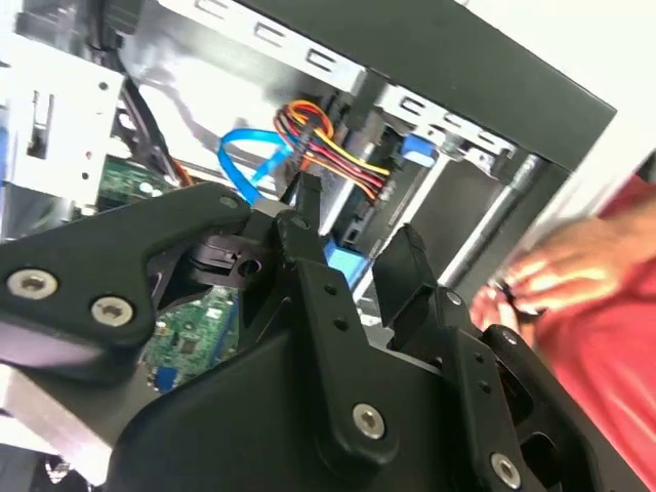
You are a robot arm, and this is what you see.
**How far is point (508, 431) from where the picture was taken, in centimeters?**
7.4

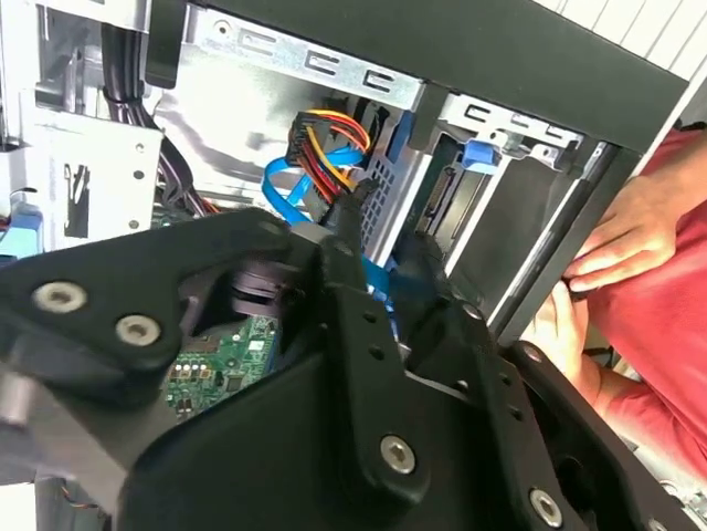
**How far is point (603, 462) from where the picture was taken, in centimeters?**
8.6

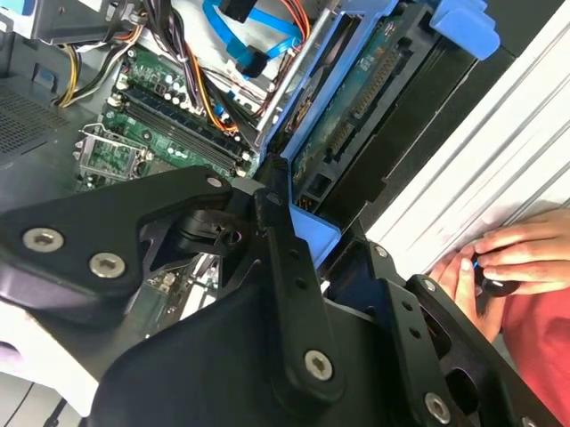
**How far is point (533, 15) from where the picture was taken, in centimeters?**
18.4

